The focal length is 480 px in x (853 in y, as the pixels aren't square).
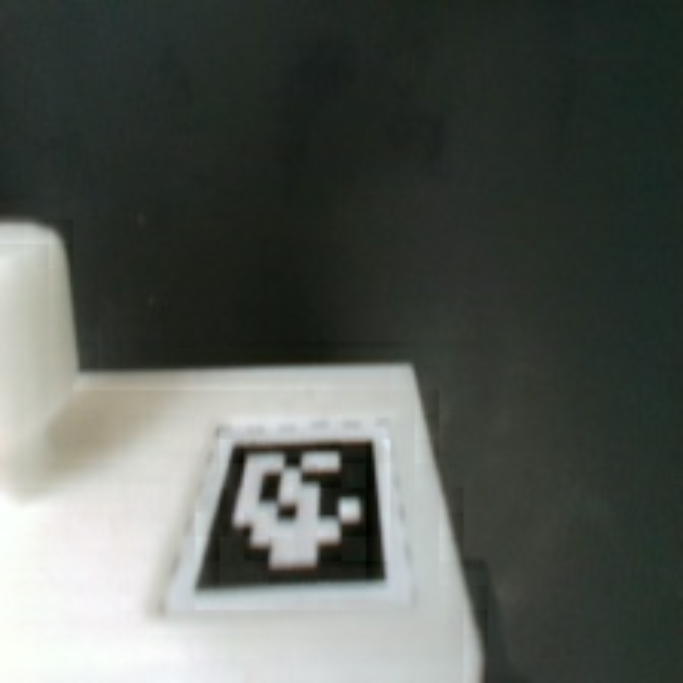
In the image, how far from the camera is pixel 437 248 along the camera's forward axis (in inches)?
5.09

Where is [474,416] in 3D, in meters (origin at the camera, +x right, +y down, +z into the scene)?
(0.037, 0.013, 0.140)

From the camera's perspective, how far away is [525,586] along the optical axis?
15.2cm

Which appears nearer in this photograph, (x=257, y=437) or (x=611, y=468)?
(x=257, y=437)

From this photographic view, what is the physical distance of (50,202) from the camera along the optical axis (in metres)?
0.125

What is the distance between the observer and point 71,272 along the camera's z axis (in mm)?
129

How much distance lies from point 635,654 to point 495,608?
0.049 metres

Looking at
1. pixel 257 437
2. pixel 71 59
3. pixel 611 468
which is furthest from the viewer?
pixel 611 468

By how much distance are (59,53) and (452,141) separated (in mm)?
98

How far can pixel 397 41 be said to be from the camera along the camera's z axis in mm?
119

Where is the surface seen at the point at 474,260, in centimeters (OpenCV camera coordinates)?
(3.5, -1.1, 13.0)

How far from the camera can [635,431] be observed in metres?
0.142

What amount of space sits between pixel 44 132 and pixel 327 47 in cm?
7.2

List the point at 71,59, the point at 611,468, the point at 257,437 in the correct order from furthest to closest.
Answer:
1. the point at 611,468
2. the point at 71,59
3. the point at 257,437

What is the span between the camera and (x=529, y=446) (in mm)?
142

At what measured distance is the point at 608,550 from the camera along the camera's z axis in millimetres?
150

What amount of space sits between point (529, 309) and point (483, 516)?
1.51 inches

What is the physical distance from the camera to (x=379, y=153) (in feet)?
0.407

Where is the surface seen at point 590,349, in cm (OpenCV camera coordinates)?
(6.9, 0.2, 13.6)

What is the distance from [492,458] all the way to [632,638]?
62mm

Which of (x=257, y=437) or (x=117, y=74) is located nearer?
(x=257, y=437)

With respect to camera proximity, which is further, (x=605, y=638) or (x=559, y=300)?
(x=605, y=638)

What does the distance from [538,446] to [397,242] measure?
5.5 centimetres
